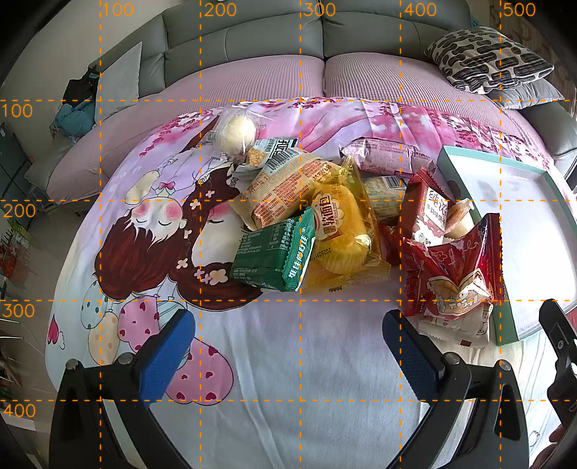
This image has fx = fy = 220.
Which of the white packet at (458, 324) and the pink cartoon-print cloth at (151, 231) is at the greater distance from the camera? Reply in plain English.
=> The pink cartoon-print cloth lies farther out.
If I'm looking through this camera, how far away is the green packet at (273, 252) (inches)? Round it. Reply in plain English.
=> I'd estimate 5 in.
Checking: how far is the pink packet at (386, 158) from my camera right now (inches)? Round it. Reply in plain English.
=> That's 7 in.
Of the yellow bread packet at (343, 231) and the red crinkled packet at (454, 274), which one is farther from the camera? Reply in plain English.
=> That's the yellow bread packet.
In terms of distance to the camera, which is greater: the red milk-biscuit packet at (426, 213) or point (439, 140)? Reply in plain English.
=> Point (439, 140) sits farther back.
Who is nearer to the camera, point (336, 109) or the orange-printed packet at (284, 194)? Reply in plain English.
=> It looks like the orange-printed packet at (284, 194) is nearer.
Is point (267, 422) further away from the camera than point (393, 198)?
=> Nope
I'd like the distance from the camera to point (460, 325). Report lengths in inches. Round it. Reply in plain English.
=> Estimated at 5 in.
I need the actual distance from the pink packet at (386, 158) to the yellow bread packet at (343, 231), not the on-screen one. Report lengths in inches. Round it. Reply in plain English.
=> Around 4 in, point to point.
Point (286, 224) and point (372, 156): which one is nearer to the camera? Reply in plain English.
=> Going with point (286, 224).
